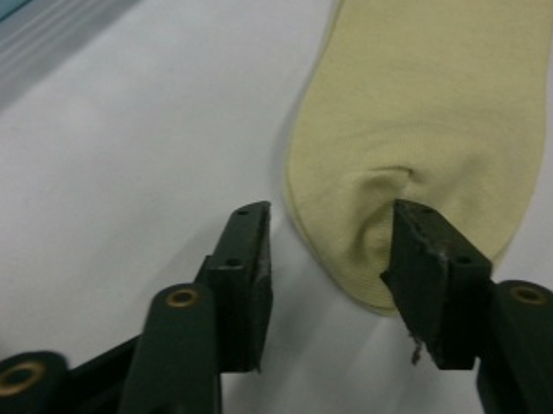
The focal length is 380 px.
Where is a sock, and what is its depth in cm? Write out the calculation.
Location: (418, 131)
Edge pixels: (293, 136), (539, 161)
Apparent size = sqrt((539 - 293)^2 + (161 - 136)^2) = 247 px
Actual size ≈ 8.4 cm
Depth = focal length * actual size / apparent size = 380 * 8.4 / 247 = 12.9 cm
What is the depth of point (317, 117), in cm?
12.8
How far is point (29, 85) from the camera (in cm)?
13.1
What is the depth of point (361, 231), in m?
0.11
